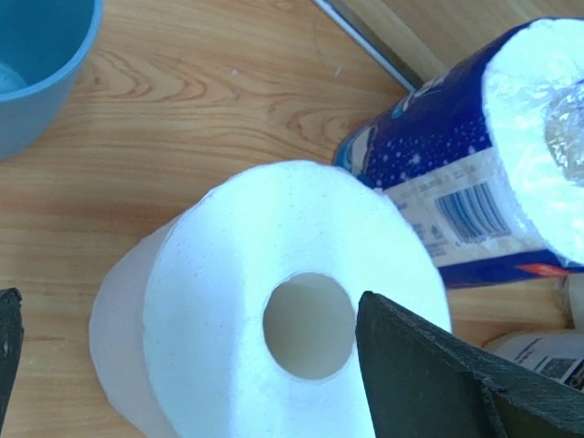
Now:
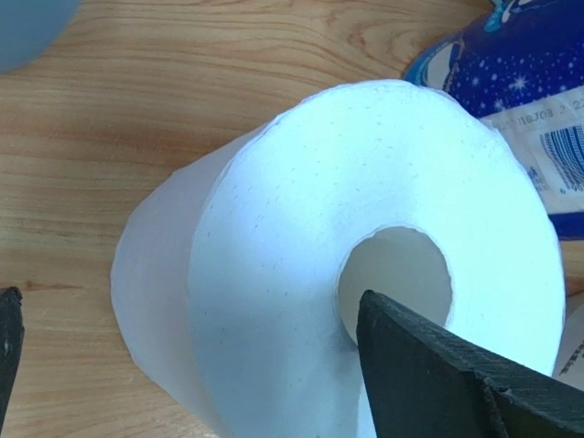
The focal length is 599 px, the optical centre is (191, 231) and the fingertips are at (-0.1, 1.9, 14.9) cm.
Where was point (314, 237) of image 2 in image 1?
[242, 281]
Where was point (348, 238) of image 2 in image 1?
[269, 282]
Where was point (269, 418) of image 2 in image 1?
[212, 424]
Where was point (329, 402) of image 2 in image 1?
[258, 411]
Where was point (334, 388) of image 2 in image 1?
[262, 400]
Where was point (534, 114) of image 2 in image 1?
[429, 183]
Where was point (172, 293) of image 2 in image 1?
[133, 332]
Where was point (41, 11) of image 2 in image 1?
[32, 116]
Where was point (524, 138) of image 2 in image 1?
[424, 202]
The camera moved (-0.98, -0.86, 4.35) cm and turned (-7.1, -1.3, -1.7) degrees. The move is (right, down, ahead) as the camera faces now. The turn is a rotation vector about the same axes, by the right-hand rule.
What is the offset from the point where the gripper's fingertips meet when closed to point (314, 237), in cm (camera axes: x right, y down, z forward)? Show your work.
Same point in image 1: (242, 281)
Lens distortion: small
Corrected for the turn = (242, 281) rotated by (7.1, 1.3, 1.7) degrees = (255, 208)
Disparity in x = 255 - 314 = -59 px
Pixels from centre = 255 - 191 = 64 px
Depth = (focal length * move right - pixels from centre * move ahead) / disparity = (599 * (-0.98) - 64 * 4.35) / (-59) = (-587.02 - 278.4) / (-59) = -865.42 / (-59) = 14.7 cm
Right of the camera = (x - centre x) * depth / focal length = (314 - 191) * 14.7 / 599 = 3.0 cm
Down from the camera = (y - centre y) * depth / focal length = (237 - 231) * 14.7 / 599 = 0.1 cm
From the fingertips = (right, down, depth) - fingertips = (3.0, 0.1, 14.7) - (-0.1, 1.9, 14.9) = (3.1, -1.8, -0.2) cm
Between the fingers? maybe
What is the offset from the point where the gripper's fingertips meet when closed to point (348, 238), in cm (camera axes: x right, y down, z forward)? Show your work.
Same point in image 1: (269, 282)
Lens distortion: small
Corrected for the turn = (269, 282) rotated by (7.1, 1.3, 1.7) degrees = (282, 210)
Disparity in x = 282 - 348 = -66 px
Pixels from centre = 282 - 191 = 91 px
Depth = (focal length * move right - pixels from centre * move ahead) / disparity = (599 * (-0.98) - 91 * 4.35) / (-66) = (-587.02 - 395.85) / (-66) = -982.87 / (-66) = 14.9 cm
Right of the camera = (x - centre x) * depth / focal length = (348 - 191) * 14.9 / 599 = 3.9 cm
Down from the camera = (y - centre y) * depth / focal length = (238 - 231) * 14.9 / 599 = 0.2 cm
From the fingertips = (right, down, depth) - fingertips = (3.9, 0.2, 14.9) - (-0.1, 1.9, 14.9) = (4.0, -1.7, 0.0) cm
Between the fingers? maybe
